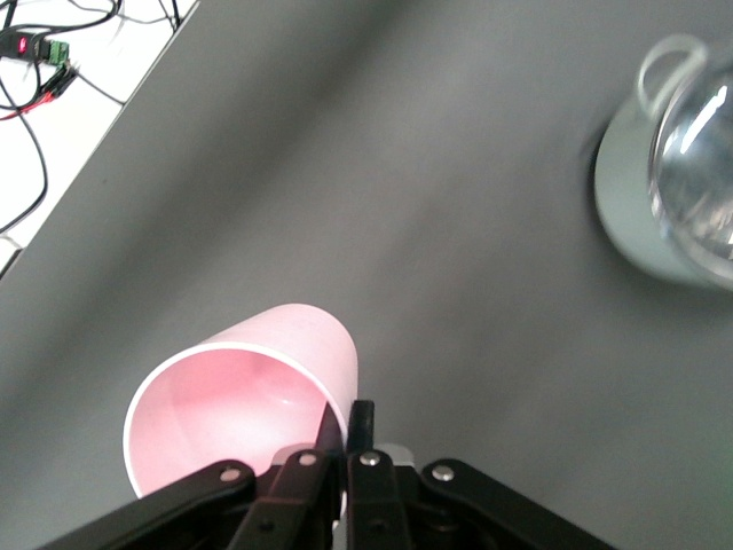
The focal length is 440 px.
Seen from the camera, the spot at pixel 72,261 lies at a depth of 57.6 cm.
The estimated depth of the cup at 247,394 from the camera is 19.7 cm.
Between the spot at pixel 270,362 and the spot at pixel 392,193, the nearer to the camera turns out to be the spot at pixel 270,362.
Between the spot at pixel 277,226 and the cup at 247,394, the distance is 38.4 cm.
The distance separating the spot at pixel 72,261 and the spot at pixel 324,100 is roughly 38.9 cm.
